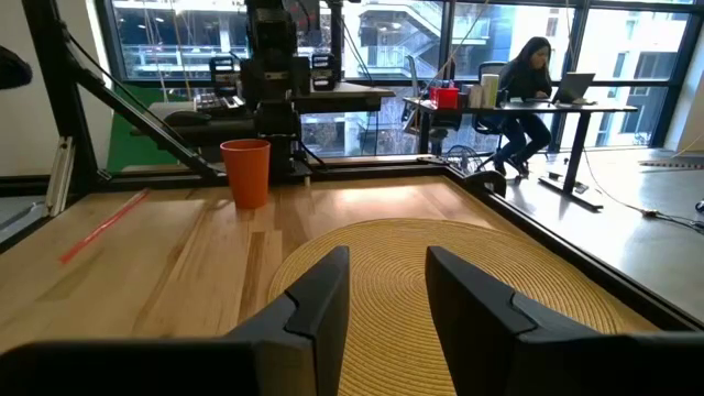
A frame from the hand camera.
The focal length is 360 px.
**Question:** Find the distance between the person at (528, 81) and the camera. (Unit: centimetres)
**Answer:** around 298.7 cm

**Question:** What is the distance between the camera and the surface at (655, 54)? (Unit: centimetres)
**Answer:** around 409.0 cm

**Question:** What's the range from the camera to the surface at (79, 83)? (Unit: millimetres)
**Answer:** around 602 mm

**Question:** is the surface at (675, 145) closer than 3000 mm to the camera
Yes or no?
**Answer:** no

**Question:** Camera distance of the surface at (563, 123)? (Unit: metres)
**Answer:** around 3.737 m

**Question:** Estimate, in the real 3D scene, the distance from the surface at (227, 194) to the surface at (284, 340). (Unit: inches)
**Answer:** around 25.9 in

